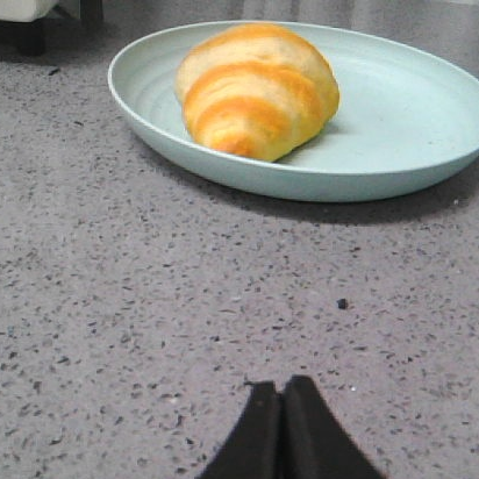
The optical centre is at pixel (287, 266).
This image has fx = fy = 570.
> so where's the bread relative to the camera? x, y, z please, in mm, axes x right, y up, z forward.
[-13, 79, 257]
